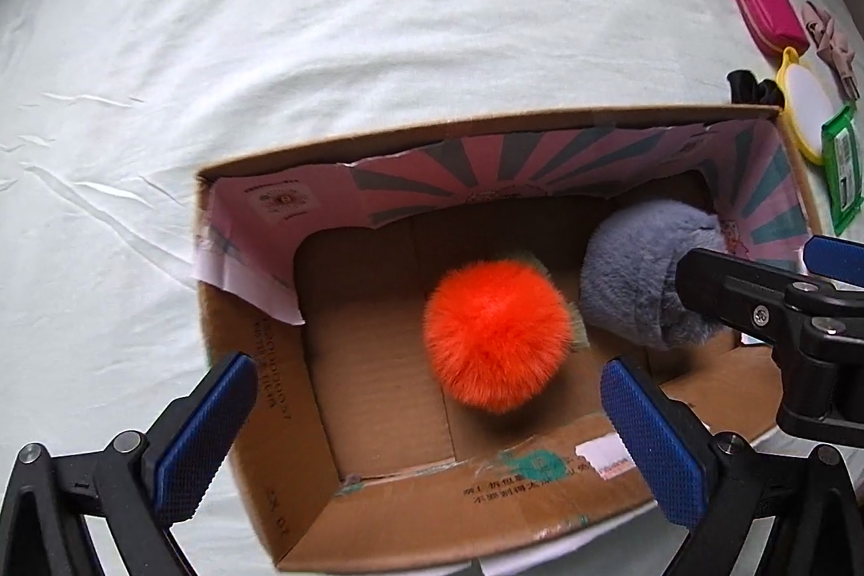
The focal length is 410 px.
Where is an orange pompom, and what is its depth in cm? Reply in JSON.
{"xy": [495, 320], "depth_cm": 16.6}
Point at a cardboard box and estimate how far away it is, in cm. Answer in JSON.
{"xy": [362, 470], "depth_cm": 21.0}
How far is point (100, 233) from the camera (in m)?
0.228
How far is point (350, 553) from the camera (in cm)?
12.2
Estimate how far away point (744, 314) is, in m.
0.124
